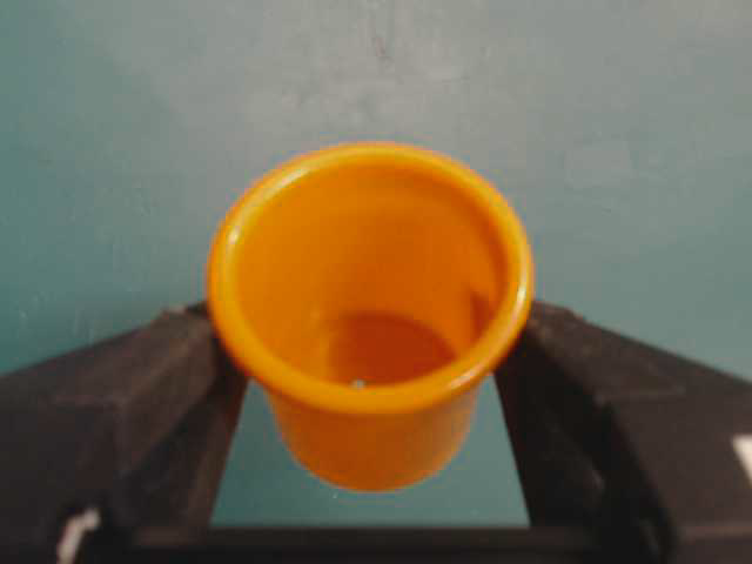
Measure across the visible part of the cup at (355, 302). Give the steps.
True size: about 5.1 cm
Edges: (219, 231), (488, 371)
Size in the image = sqrt((488 - 219)^2 + (371 - 231)^2) = 303 px
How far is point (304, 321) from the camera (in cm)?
16.1
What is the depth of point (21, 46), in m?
0.307
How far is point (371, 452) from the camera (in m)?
0.128
